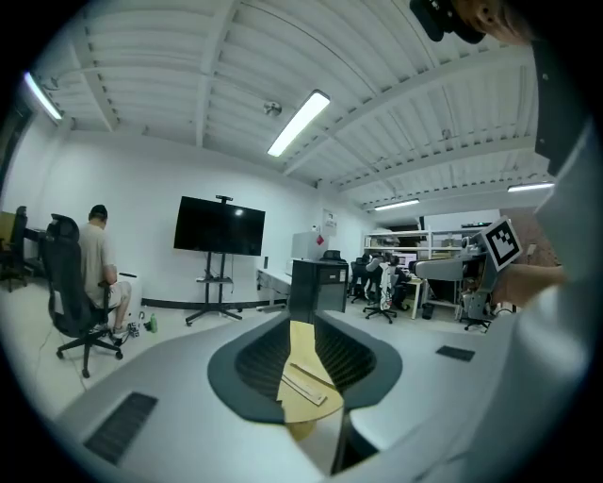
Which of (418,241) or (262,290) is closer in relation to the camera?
(262,290)

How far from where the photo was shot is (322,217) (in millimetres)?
5713

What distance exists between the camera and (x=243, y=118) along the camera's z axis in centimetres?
271.4

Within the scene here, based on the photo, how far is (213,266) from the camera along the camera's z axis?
11.108 ft

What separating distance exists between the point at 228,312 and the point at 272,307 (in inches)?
58.41

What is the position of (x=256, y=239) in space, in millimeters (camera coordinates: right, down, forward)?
(-1257, -62, 3490)

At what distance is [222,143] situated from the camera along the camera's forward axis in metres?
3.604

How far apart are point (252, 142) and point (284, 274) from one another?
399.9cm

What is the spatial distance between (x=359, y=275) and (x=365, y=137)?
16.064 ft

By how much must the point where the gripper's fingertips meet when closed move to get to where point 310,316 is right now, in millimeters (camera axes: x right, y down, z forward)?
(45, 966, 1699)

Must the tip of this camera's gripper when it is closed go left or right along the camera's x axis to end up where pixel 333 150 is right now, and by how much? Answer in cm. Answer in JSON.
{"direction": "right", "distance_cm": 80.3}

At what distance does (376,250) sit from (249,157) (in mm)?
7482

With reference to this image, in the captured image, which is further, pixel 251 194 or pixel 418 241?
pixel 418 241

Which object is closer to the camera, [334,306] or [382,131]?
[334,306]

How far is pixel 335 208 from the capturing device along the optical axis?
622.3 cm

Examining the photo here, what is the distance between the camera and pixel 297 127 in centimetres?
221.7

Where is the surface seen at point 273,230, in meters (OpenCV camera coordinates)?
(-1.092, -0.365, 4.665)

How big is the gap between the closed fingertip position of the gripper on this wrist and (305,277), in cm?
191.5

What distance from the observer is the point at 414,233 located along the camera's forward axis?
5.900 metres

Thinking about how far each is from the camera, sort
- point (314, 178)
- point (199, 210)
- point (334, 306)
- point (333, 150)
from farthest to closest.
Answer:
point (314, 178) → point (333, 150) → point (199, 210) → point (334, 306)

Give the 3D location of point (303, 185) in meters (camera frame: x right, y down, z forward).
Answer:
(-0.107, -2.272, 5.527)

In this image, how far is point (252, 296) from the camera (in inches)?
160.65

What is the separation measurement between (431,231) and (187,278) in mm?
8948

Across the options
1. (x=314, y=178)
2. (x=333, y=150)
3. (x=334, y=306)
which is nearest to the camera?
(x=334, y=306)

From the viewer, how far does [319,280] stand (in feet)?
6.147

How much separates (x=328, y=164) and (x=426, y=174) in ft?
12.063

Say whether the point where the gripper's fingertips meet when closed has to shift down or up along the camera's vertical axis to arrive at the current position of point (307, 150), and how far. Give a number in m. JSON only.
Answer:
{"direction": "up", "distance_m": 2.670}
